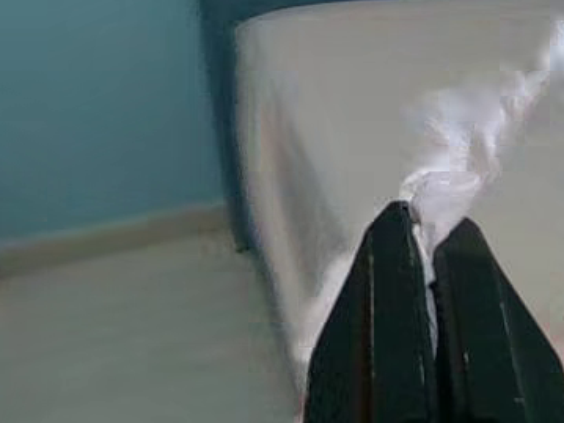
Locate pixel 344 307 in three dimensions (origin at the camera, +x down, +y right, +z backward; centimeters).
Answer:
(1.2, 0.8, -8.1)

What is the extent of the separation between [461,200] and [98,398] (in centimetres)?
101.3

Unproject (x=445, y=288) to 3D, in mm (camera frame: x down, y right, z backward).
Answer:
(10, 21, -81)

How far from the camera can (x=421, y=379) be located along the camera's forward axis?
0.070 m

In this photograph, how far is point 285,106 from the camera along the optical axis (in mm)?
737

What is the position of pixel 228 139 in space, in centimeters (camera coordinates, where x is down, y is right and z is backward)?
(-11.8, -8.5, -104.3)

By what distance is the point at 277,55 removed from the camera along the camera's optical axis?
0.800 meters

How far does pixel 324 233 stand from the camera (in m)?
0.602

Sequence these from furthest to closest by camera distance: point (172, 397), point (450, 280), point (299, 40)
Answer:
1. point (172, 397)
2. point (299, 40)
3. point (450, 280)

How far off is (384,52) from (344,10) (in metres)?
0.144

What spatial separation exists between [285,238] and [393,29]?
0.348 metres

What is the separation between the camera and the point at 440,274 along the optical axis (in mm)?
83

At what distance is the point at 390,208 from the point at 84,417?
1000 mm

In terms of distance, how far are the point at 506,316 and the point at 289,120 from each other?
0.652m

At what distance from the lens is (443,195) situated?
9.9 cm

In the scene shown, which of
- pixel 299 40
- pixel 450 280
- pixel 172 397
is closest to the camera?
pixel 450 280

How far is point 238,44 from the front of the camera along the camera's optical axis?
89.6 centimetres

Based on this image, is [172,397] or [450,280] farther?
[172,397]

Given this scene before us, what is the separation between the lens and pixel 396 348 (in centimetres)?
7.3

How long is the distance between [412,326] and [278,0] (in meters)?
0.907

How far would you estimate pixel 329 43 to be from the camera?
2.679ft
